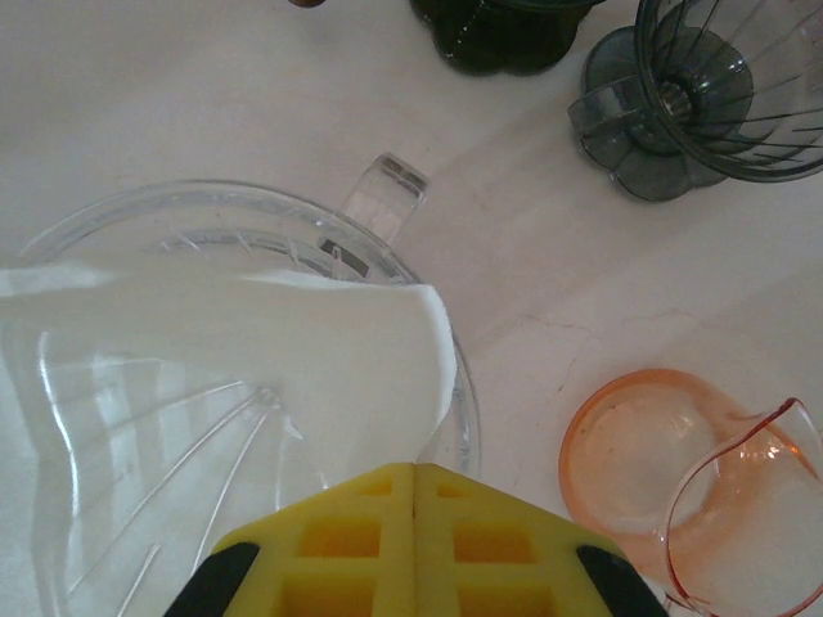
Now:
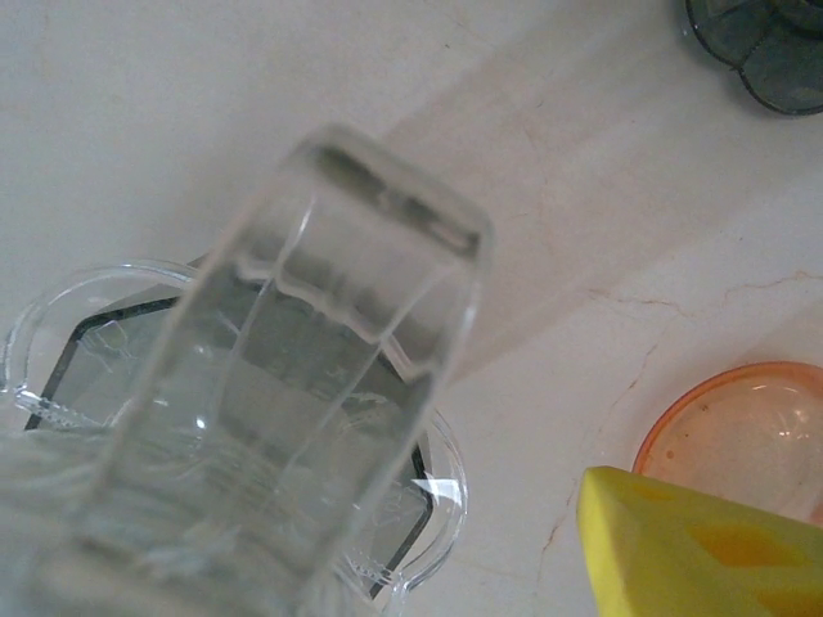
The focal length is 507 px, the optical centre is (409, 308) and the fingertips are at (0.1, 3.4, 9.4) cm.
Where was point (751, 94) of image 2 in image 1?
[625, 188]
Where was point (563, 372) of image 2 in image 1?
[509, 376]
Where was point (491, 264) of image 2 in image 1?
[458, 294]
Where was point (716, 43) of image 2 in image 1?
[599, 156]
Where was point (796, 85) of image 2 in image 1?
[652, 183]
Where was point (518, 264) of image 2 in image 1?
[477, 295]
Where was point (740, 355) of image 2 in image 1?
[635, 367]
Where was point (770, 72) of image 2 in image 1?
[635, 175]
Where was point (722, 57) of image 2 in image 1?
[604, 164]
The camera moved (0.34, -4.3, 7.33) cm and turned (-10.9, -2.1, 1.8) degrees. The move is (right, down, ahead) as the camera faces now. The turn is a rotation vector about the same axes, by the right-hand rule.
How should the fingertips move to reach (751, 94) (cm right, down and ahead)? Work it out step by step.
Same point in image 1: (625, 188)
Lens distortion: small
With the camera's turn undone = (625, 188) rotated by (10.9, 2.1, -1.8) degrees = (657, 69)
Shift in x = 657 − 751 = -94 px
Pixels from centre = 657 − 409 = 248 px
Depth = (focal length × move right − pixels from centre × move ahead) ÷ shift = (507 × 0.34 − 248 × 7.33) ÷ (-94) = (172.38 − 1817.84) ÷ (-94) = -1645.46 ÷ (-94) = 17.5 cm
Right of the camera ≈ 12.0 cm
Down from the camera ≈ -7.5 cm
From the fingertips = (right, down, depth) − fingertips = (12.0, -7.5, 17.5) − (0.1, 3.4, 9.4) = (11.9, -10.9, 8.1) cm
If I closed now, would that point be between the fingertips? no
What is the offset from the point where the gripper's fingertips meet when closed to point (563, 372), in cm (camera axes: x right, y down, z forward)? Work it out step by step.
Same point in image 1: (509, 376)
Lens distortion: small
With the camera's turn undone = (509, 376) rotated by (10.9, 2.1, -1.8) degrees = (528, 276)
Shift in y = 276 − 372 = -96 px
Pixels from centre = 276 − 308 = -32 px
Depth = (focal length × move down − pixels from centre × move ahead) ÷ shift = (507 × (-4.3) − (-32) × 7.33) ÷ (-96) = (-2180.1 − (-234.56)) ÷ (-96) = -1945.54 ÷ (-96) = 20.3 cm
Right of the camera = (x − centre x) × depth ÷ focal length = (563 − 409) × 20.3 ÷ 507 = 6.2 cm
Down from the camera = (y − centre y) × depth ÷ focal length = (372 − 308) × 20.3 ÷ 507 = 2.6 cm
From the fingertips = (right, down, depth) − fingertips = (6.2, 2.6, 20.3) − (0.1, 3.4, 9.4) = (6.1, -0.8, 10.9) cm
If I closed now, would that point be between the fingertips? no
